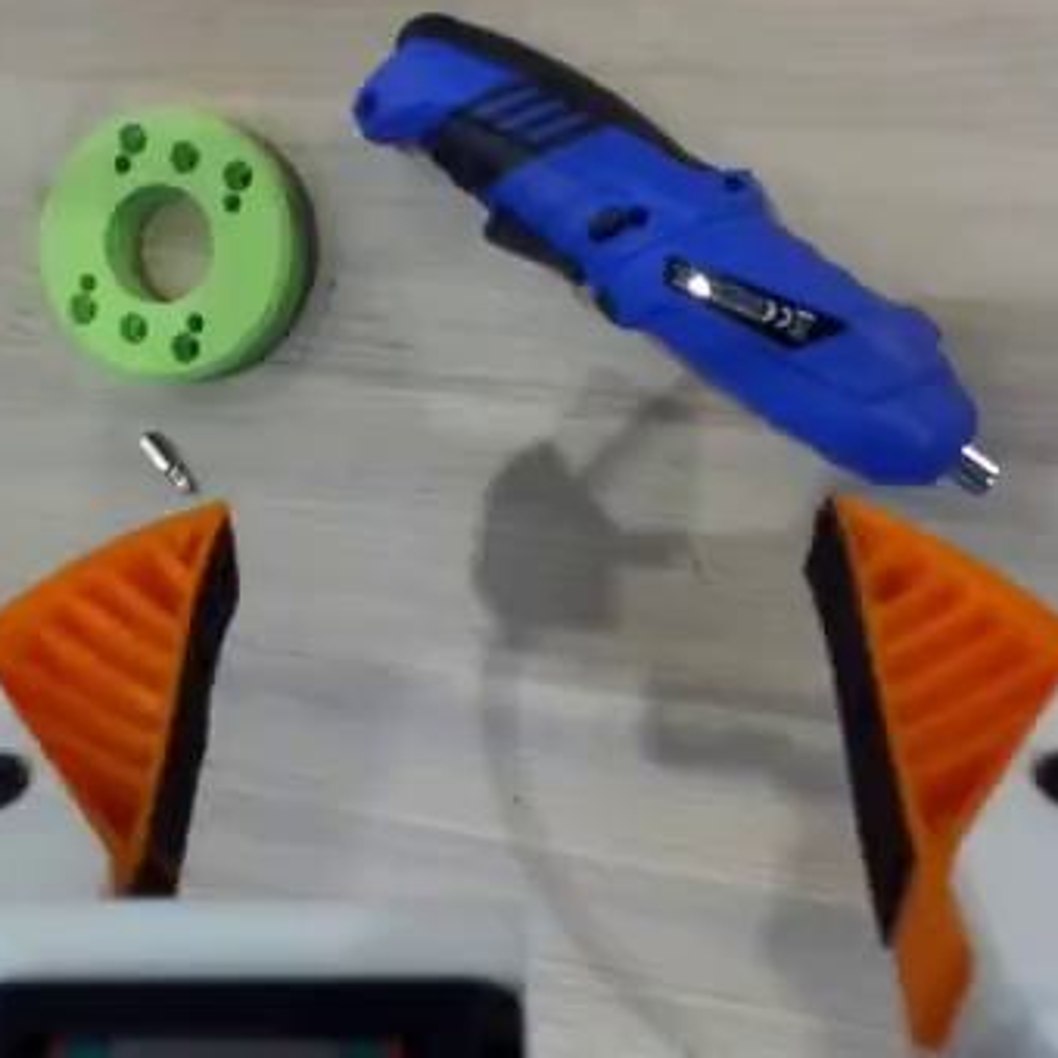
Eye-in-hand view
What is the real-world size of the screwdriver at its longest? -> 19.7 centimeters end to end.
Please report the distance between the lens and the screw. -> Estimated at 39.1 centimeters.
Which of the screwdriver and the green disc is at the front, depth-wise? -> Pretty sure it's the screwdriver.
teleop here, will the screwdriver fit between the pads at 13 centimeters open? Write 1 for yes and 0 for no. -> 1
